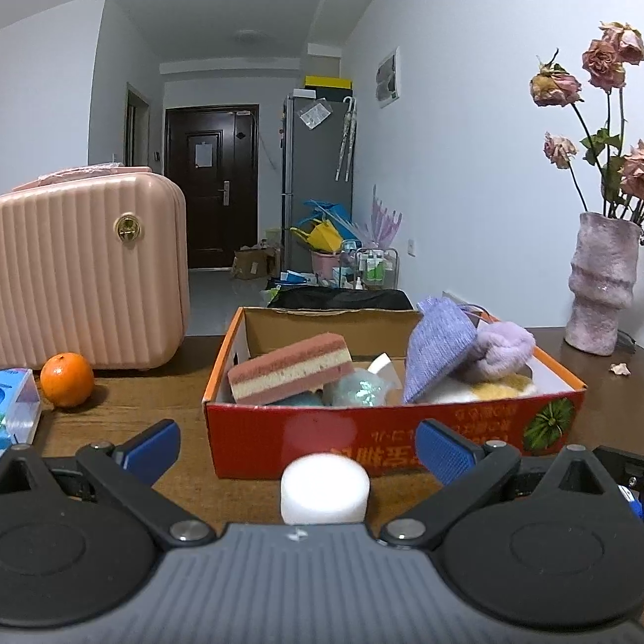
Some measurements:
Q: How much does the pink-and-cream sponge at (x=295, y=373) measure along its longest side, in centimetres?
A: About 9.8 cm, I think.
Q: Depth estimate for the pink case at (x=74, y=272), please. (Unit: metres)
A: Roughly 0.355 m.
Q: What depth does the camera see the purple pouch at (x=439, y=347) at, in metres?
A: Maybe 0.292 m.
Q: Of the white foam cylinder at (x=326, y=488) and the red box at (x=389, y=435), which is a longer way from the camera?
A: I think the red box.
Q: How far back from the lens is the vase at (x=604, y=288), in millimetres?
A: 449 mm.
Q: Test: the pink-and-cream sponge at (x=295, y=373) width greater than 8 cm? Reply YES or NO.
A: NO
